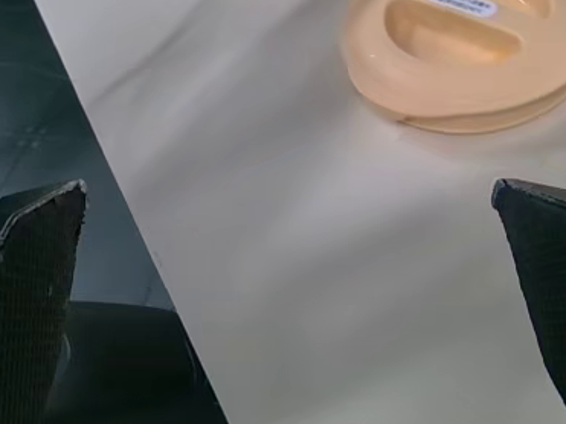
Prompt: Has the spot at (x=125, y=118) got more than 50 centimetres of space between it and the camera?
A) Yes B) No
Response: B

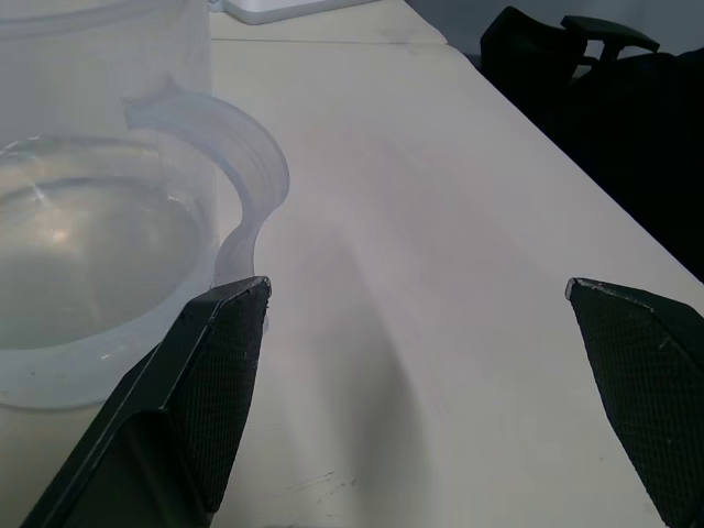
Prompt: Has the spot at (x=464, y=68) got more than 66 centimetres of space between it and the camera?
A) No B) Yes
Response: A

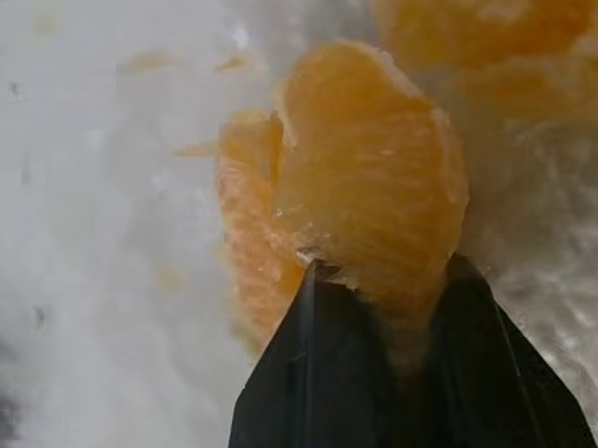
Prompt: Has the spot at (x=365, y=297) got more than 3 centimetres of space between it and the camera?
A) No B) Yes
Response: B

